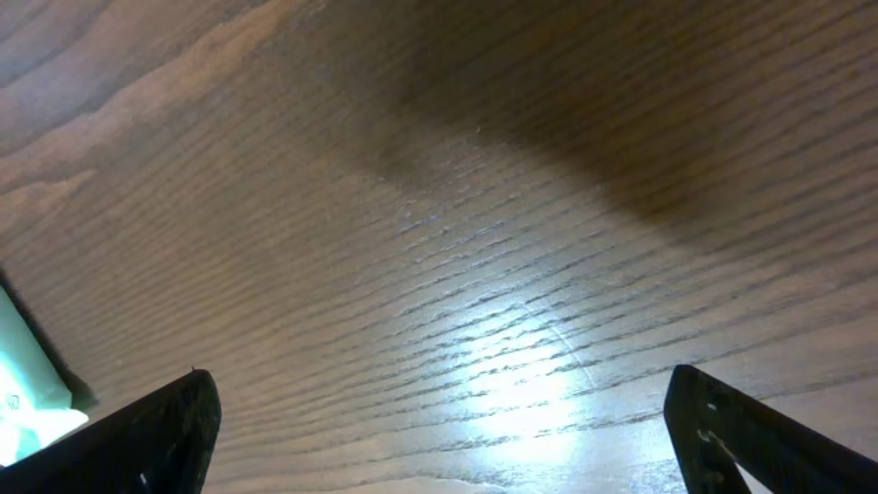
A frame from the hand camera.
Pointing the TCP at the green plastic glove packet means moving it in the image down.
